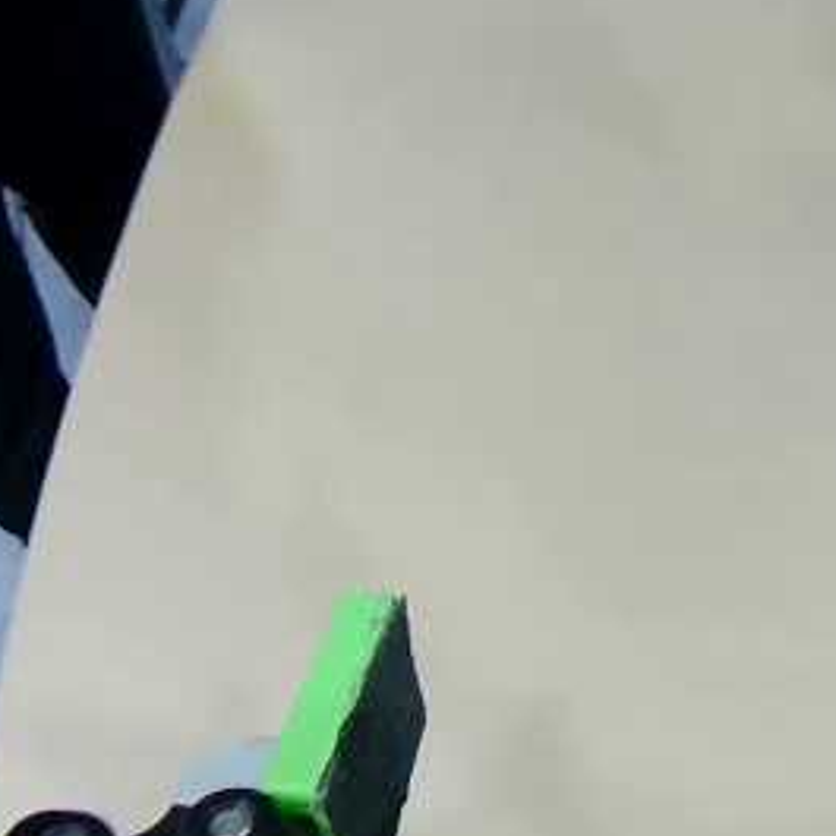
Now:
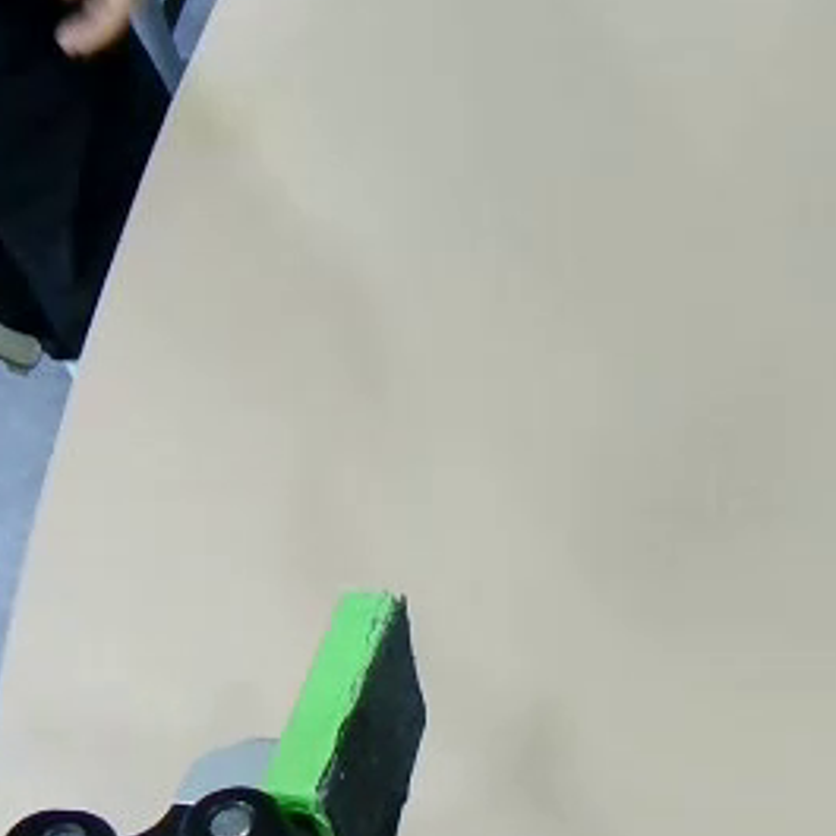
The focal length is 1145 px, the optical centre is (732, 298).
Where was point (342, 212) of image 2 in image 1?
[342, 213]
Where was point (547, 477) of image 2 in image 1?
[547, 477]
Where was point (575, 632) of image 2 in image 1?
[575, 631]
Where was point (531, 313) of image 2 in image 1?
[531, 313]
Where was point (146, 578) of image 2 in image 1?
[147, 578]
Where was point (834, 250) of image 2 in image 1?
[833, 251]
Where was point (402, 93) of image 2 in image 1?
[402, 93]
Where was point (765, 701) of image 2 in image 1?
[764, 700]
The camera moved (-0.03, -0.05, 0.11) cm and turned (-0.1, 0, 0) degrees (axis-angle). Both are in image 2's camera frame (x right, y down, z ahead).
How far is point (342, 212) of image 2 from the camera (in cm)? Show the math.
In image 1: (342, 213)
Lens distortion: too large to triangulate
Depth by eye ≈ 41.5 cm
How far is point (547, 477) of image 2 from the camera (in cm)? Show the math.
In image 1: (547, 477)
Lens distortion: small
Corrected for the turn = (547, 477) rotated by (0.1, 0, 0) degrees = (547, 475)
Shift in y = 475 - 477 = -2 px, too small to triangulate
Depth by eye ≈ 36.6 cm
